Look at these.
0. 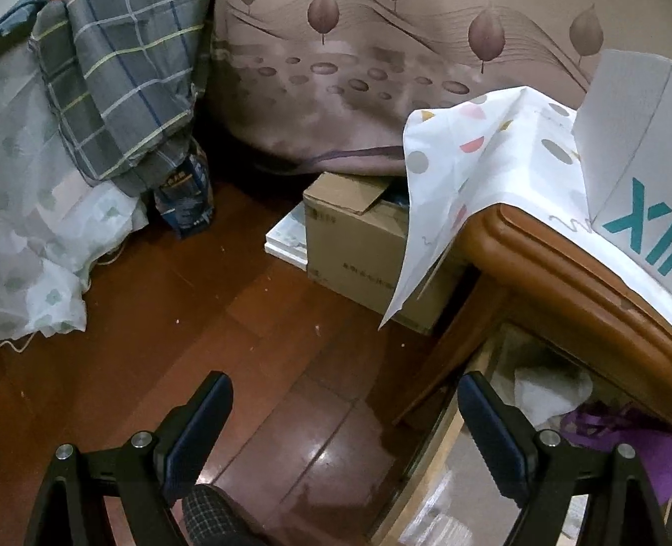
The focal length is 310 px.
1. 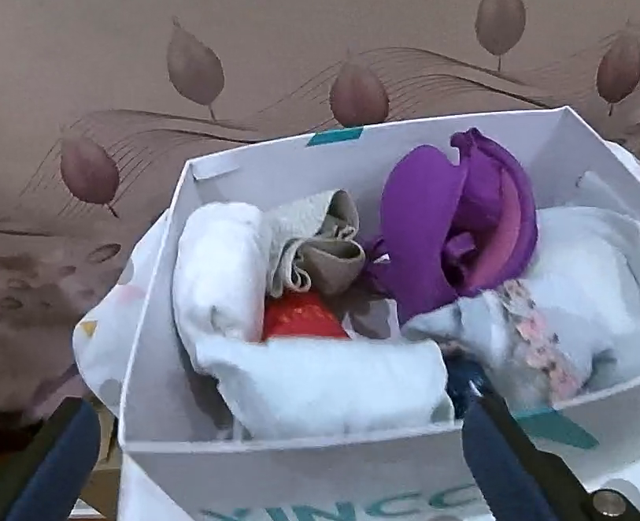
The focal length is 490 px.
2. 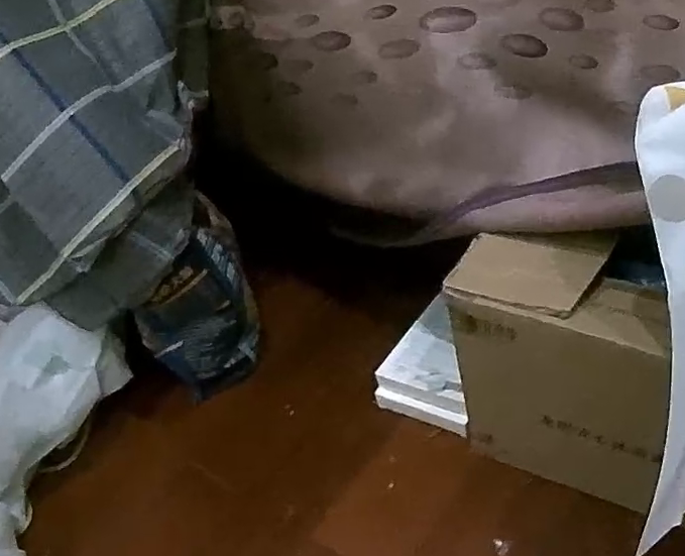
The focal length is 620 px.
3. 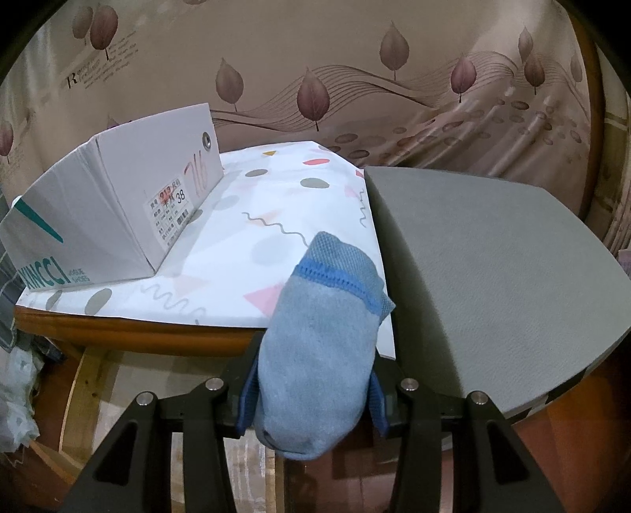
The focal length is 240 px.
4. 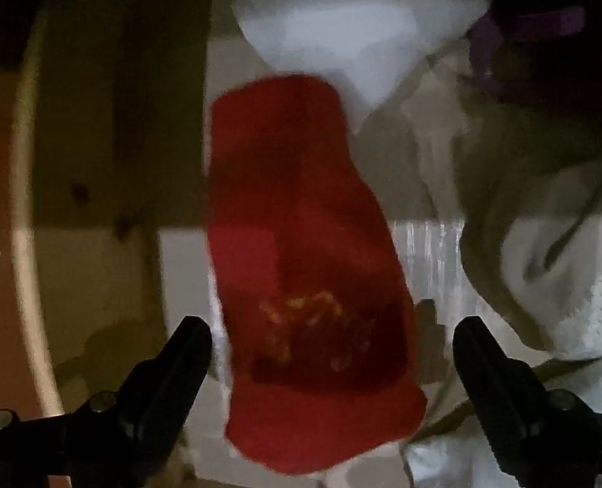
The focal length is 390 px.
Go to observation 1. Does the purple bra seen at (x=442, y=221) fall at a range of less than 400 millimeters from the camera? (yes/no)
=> Yes
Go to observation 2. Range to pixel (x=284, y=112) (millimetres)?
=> 728
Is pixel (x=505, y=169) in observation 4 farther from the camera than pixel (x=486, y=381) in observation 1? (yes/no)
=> No
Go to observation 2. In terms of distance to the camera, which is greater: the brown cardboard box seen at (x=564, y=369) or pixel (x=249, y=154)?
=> pixel (x=249, y=154)
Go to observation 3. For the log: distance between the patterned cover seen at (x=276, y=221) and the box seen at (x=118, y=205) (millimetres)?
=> 124
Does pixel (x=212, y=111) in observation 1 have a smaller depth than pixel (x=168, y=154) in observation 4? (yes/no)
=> No
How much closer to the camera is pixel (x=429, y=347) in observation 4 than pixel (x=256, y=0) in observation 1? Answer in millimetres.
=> 234
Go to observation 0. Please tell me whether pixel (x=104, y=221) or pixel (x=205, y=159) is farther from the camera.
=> pixel (x=205, y=159)
